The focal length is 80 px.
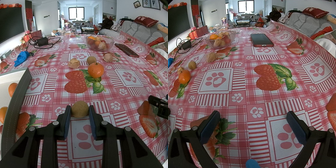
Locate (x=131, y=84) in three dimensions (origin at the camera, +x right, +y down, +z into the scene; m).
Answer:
(0.117, 0.000, 0.171)

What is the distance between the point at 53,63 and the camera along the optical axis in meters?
0.226

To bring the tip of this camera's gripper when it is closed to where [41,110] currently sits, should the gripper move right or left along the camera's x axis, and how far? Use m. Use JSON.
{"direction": "left", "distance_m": 0.065}

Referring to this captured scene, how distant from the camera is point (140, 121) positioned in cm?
10.5

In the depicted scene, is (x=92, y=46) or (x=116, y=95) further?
(x=92, y=46)

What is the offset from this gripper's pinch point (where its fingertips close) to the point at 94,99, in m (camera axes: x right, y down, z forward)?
(0.026, -0.014, 0.013)

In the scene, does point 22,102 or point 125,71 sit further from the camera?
point 125,71

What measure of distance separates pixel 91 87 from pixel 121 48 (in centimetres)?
32.3

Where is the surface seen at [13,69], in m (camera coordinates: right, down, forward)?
(-0.289, -0.067, 0.225)

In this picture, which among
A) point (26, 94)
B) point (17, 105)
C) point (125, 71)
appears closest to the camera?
point (17, 105)

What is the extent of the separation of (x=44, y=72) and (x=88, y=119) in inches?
6.47

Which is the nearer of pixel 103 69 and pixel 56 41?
pixel 103 69

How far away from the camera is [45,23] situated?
310.2 centimetres

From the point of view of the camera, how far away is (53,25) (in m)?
3.372

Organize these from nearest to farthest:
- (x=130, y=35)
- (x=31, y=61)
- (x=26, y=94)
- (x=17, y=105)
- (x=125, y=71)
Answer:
(x=17, y=105) → (x=26, y=94) → (x=125, y=71) → (x=31, y=61) → (x=130, y=35)

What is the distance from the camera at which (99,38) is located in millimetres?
319

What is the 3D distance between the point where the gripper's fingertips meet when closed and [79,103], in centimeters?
2.3

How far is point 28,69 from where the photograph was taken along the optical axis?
6.25 inches

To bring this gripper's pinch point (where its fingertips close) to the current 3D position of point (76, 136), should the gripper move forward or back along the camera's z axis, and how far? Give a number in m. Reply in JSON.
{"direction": "back", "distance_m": 0.034}

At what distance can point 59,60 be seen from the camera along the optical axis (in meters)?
0.245

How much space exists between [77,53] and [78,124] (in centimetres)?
24.8

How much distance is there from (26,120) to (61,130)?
0.088 meters

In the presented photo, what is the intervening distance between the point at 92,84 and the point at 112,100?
0.180ft

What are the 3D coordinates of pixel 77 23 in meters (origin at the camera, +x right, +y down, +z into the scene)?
(-0.402, -4.236, 4.397)

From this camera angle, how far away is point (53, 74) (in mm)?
188

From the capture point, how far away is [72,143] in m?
0.086

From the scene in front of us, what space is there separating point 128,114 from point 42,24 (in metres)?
5.088
